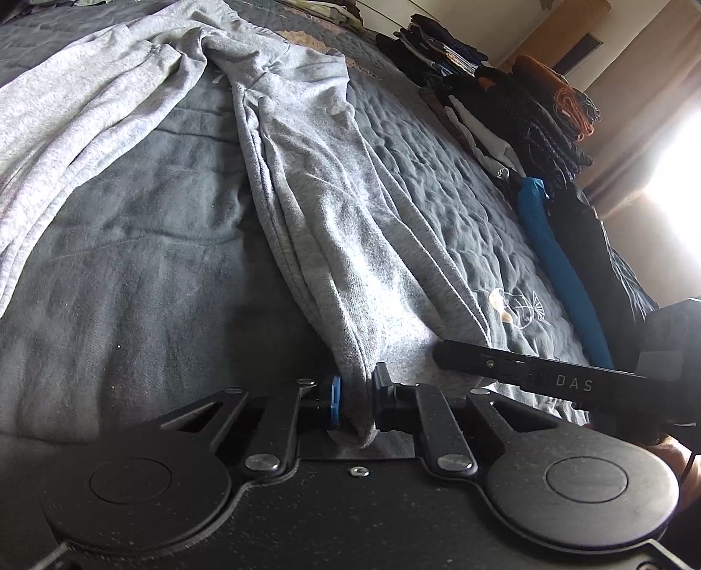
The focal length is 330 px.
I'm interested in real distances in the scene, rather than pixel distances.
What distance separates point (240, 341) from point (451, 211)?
12.40 inches

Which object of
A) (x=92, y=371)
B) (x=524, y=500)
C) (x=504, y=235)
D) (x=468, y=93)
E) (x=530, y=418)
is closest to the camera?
(x=524, y=500)

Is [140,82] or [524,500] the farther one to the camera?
[140,82]

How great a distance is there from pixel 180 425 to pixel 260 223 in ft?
0.474

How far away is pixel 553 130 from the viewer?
0.551 meters

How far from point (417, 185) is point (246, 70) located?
24.5 centimetres

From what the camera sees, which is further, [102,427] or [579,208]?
[579,208]

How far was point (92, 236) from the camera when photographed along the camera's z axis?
12.3cm

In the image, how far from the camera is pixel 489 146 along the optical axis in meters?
0.620

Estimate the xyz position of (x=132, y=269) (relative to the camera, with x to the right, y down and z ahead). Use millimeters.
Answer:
(-107, -9, 128)

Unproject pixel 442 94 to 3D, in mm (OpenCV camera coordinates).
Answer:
(235, -547, 782)

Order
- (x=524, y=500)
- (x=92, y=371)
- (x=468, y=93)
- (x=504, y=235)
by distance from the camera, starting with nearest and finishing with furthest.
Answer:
1. (x=524, y=500)
2. (x=92, y=371)
3. (x=504, y=235)
4. (x=468, y=93)

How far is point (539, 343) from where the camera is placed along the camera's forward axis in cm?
33.1

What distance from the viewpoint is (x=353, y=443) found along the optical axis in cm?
13.5

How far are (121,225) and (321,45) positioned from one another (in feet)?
2.482

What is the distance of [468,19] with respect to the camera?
137.8 cm

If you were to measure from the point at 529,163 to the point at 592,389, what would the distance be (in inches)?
23.35

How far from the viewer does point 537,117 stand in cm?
54.1

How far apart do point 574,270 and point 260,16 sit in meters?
0.900

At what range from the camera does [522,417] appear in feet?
0.251

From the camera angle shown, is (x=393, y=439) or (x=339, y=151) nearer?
(x=393, y=439)

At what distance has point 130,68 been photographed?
0.190m

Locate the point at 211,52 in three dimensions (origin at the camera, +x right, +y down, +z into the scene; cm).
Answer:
(-16.9, -27.2, 27.5)
